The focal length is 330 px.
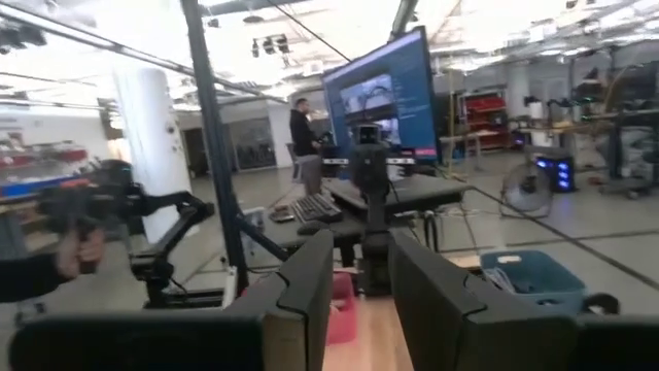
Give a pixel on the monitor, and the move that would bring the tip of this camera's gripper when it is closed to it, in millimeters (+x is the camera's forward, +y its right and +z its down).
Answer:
(376, 94), offset (1121, 164, -356)

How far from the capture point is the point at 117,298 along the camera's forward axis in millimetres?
2819

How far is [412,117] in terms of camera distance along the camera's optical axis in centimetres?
109.5

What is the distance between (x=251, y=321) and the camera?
0.036m

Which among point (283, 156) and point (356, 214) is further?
point (283, 156)

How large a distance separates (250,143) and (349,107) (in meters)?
3.596

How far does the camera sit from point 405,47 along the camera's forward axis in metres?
1.063

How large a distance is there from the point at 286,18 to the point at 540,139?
12.889ft

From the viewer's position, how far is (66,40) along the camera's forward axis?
2.831 metres

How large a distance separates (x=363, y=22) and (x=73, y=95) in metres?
3.389

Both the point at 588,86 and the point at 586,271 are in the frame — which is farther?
the point at 588,86

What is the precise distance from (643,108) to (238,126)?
202.06 inches

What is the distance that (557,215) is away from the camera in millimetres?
3877

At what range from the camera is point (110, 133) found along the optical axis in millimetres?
4005

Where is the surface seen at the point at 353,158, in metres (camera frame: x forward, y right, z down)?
(0.628, 0.047, -0.053)

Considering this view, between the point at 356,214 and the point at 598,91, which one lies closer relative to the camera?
the point at 356,214

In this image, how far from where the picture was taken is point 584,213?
384.8 centimetres

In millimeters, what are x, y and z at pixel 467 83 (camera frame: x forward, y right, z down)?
(4870, 2026, -1489)
